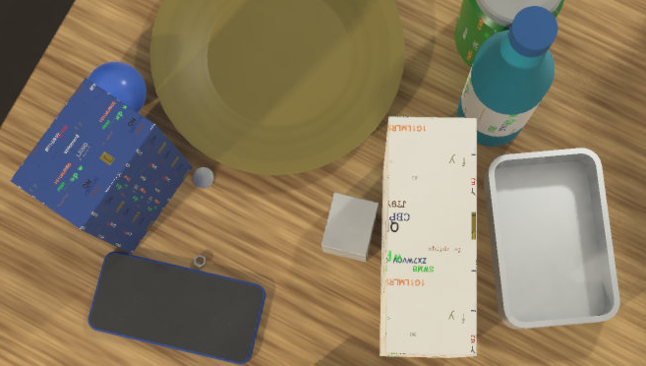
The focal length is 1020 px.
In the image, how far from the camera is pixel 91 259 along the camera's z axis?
0.882m

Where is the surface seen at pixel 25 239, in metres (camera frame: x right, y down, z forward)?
(-0.259, 0.049, 0.888)

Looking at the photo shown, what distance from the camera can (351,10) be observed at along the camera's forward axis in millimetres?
903

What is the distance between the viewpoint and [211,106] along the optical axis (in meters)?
0.894

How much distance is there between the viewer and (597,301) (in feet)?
2.808

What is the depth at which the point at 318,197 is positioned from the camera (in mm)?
884

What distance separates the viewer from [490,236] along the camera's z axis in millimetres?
869

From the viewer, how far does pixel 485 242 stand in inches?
34.30

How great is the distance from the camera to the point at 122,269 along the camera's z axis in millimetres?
871

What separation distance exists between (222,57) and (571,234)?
0.342 meters

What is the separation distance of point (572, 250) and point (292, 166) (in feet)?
0.819

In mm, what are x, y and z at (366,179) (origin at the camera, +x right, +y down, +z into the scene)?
(38, -3, 885)

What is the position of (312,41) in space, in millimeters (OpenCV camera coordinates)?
(-10, -126, 904)

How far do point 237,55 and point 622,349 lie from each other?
418 millimetres

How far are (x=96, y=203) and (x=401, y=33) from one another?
0.315 m

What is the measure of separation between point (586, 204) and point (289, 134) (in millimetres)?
263

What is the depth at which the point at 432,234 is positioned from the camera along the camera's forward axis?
65.9 cm
